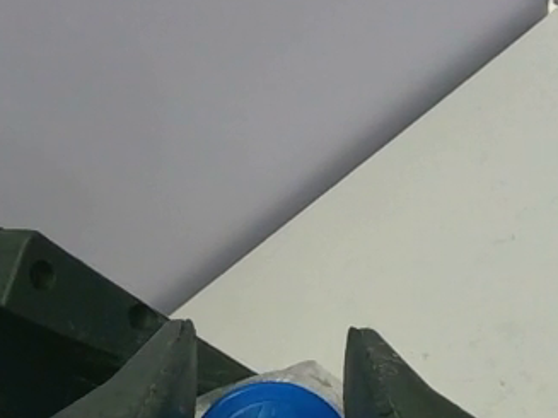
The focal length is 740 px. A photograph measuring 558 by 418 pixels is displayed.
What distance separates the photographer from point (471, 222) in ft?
2.476

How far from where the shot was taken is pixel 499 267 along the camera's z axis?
71.3 cm

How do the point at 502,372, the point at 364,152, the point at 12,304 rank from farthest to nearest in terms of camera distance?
the point at 364,152
the point at 502,372
the point at 12,304

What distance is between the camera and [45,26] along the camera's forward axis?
0.546m

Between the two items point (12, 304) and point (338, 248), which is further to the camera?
point (338, 248)

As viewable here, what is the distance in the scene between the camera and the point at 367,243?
30.42 inches

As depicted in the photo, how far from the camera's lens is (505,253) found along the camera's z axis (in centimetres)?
72.0

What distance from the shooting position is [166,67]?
628 mm

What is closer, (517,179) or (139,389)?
(139,389)

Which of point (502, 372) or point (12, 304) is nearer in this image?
point (12, 304)

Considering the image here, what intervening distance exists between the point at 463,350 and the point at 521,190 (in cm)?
19.6

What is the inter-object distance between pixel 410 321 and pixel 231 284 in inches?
7.75

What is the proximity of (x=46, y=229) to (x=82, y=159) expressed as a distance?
0.069 meters

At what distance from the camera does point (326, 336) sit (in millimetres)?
713

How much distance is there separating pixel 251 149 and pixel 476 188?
243 millimetres

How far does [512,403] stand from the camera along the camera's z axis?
2.041ft

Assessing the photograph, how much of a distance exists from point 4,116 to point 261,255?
0.326 m

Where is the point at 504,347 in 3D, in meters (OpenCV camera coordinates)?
(0.202, 0.124, 0.657)

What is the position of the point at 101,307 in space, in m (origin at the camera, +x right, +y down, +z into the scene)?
(-0.049, 0.028, 0.205)

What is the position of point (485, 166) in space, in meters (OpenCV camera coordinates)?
(0.222, -0.045, 0.797)

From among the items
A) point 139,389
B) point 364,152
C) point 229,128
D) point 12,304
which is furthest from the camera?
point 364,152

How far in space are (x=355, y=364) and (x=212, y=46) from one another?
1.812ft

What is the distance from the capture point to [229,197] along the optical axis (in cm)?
75.1
